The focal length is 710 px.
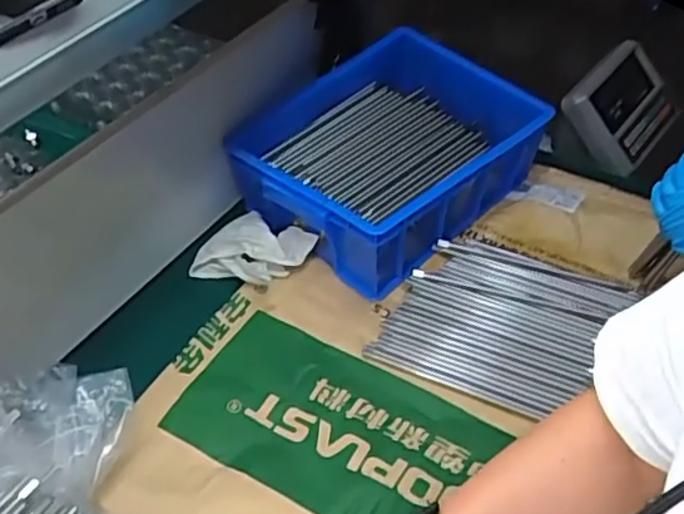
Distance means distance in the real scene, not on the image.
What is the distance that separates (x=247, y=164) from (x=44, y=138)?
0.43 metres

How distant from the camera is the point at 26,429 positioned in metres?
0.67

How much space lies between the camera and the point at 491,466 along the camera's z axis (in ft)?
1.46

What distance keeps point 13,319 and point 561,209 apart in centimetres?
73.9

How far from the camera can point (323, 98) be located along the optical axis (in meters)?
0.98

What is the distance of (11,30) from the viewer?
43.6 centimetres

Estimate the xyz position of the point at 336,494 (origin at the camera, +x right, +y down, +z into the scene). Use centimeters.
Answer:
(-0.5, 23.1, 68.8)

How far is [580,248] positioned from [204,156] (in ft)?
1.63

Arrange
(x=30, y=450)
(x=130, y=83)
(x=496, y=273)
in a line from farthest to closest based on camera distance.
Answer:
1. (x=130, y=83)
2. (x=496, y=273)
3. (x=30, y=450)

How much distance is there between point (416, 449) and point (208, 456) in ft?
0.70

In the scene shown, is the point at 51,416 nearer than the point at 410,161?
Yes

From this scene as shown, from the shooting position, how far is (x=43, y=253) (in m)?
0.87

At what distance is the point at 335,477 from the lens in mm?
706

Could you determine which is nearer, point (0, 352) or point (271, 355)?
point (271, 355)

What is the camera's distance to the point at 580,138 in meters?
1.25

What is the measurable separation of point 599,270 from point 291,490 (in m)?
0.48

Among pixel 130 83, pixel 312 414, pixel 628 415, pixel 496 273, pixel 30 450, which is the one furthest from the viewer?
pixel 130 83

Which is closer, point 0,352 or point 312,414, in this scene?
point 312,414

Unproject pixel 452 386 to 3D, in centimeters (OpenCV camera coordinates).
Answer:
(12.2, 14.2, 77.9)

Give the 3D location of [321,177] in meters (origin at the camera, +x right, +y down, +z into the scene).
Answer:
(-0.026, -0.100, 0.889)

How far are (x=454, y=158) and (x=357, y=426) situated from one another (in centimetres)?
36.9

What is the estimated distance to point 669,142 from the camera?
1.34 m

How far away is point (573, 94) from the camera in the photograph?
1245 mm
